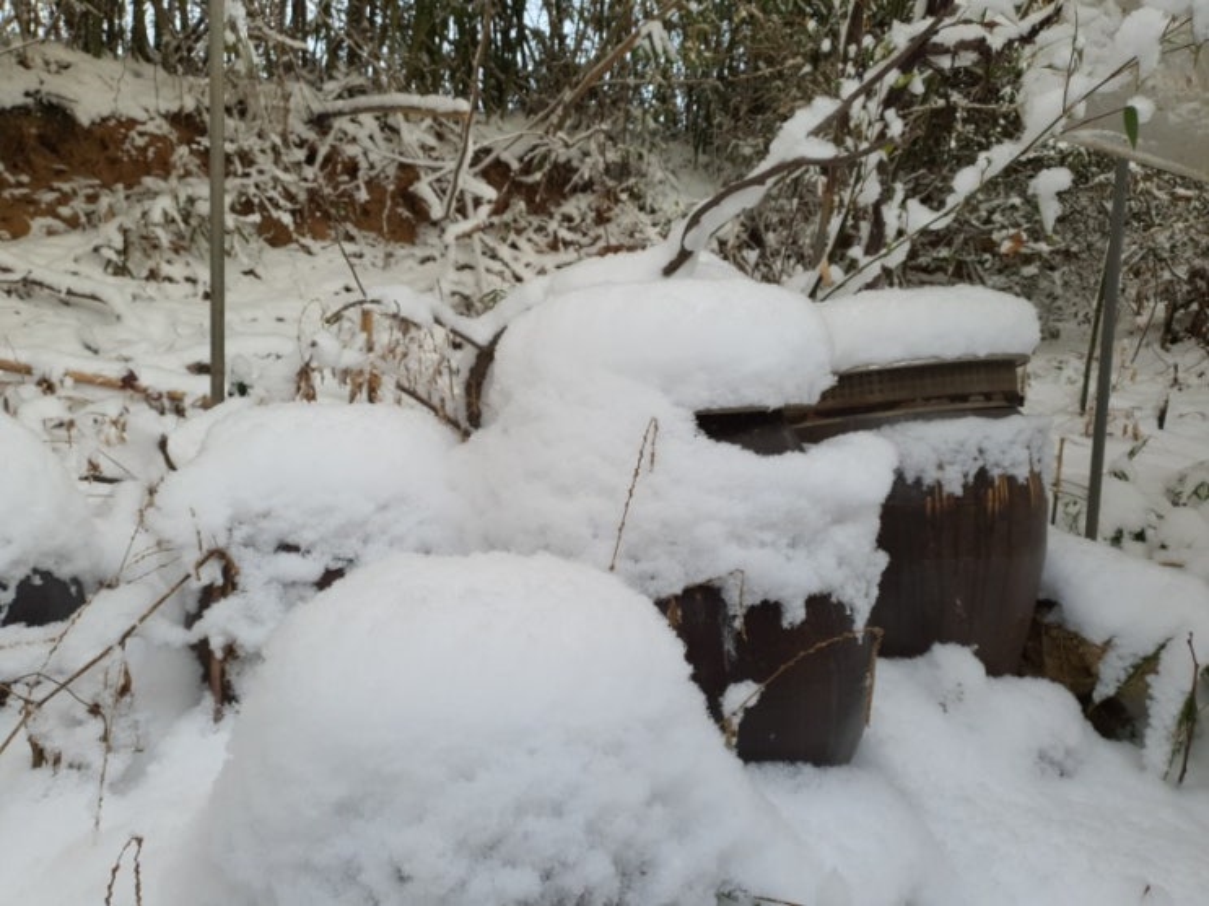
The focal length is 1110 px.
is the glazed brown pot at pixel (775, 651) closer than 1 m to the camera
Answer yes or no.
no
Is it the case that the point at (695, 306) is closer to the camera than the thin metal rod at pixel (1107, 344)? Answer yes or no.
yes
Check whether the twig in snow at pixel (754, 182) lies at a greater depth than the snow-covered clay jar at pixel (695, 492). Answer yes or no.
yes
